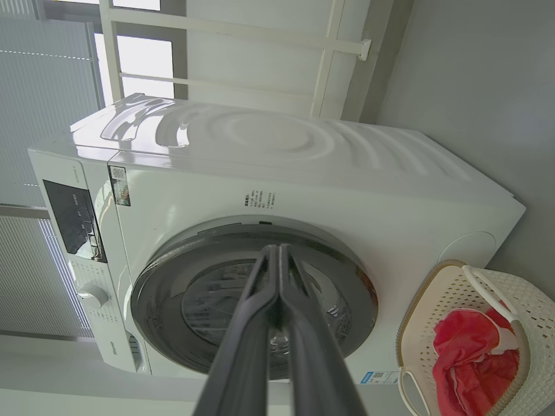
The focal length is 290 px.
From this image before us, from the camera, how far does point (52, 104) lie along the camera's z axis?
1214 millimetres

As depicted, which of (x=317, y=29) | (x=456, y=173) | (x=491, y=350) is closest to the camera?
(x=491, y=350)

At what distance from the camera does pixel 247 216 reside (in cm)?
42.3

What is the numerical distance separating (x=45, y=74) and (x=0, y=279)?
4.677 feet

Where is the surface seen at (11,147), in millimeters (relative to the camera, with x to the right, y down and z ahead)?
(-1310, -300, 1302)

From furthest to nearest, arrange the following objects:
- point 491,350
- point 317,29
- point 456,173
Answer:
point 317,29 > point 456,173 > point 491,350

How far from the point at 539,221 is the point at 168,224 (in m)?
0.543

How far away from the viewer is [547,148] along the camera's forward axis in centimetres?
40.0

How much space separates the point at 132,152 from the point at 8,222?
1.737 meters

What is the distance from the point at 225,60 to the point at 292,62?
25.7 cm

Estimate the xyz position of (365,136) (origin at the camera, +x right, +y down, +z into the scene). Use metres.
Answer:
(0.183, -0.150, 0.596)

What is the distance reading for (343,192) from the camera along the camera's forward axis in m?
0.409

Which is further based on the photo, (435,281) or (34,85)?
(34,85)

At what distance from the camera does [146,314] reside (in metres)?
0.470

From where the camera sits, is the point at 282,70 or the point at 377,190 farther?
the point at 282,70

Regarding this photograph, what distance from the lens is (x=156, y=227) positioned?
416 mm

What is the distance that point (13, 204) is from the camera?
1457 millimetres

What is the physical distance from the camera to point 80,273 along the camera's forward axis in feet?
1.515

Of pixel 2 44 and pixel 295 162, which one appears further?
pixel 2 44

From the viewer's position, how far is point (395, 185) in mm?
428

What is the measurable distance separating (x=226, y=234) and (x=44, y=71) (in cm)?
133.9

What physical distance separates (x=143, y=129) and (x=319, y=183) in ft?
1.040

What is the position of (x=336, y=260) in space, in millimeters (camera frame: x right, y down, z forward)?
(87, 78, 422)
